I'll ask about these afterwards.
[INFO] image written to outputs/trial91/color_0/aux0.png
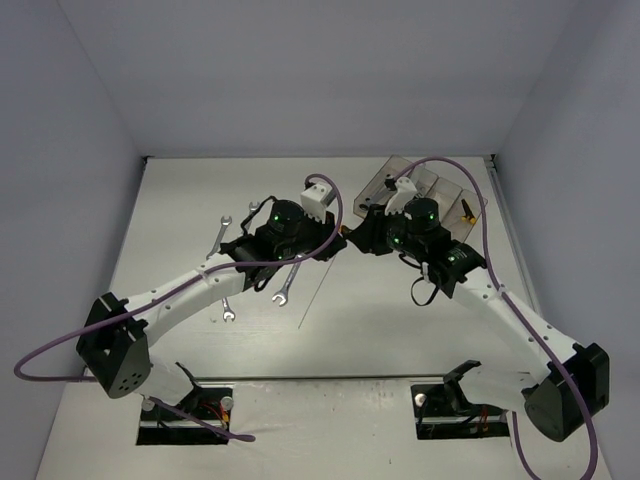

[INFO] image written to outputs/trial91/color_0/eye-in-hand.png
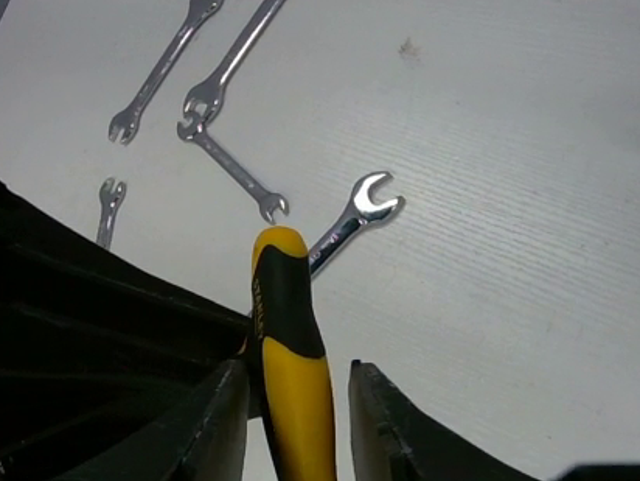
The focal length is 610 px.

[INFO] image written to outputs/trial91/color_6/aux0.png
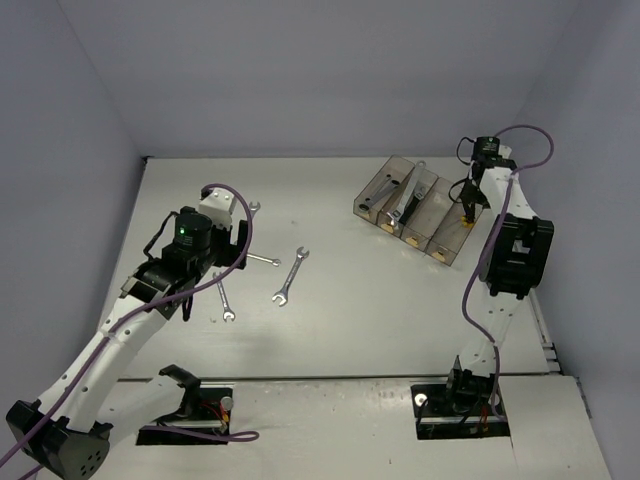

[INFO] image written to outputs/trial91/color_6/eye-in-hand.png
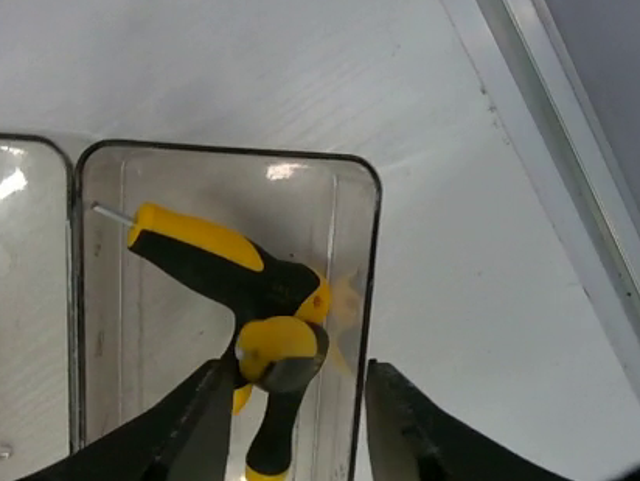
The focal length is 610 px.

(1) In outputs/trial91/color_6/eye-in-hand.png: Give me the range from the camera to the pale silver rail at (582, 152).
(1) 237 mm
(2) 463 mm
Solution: 1
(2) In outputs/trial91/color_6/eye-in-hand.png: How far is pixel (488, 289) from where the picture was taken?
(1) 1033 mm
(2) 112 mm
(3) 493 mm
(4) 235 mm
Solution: 4
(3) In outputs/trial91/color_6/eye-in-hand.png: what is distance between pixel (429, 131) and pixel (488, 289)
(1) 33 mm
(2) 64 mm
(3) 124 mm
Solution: 2
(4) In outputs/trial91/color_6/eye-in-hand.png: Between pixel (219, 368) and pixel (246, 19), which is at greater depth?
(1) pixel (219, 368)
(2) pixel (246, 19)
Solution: 2
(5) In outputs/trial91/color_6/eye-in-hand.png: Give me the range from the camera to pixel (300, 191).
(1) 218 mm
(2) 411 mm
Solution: 1
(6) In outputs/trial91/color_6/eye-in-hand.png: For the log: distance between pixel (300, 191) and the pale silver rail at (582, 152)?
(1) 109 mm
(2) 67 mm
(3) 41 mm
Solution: 1
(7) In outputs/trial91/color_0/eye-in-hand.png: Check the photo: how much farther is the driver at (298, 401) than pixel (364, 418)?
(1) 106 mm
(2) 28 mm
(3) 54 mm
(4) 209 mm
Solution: 2
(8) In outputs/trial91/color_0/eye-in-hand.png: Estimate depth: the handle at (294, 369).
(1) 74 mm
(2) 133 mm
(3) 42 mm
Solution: 2
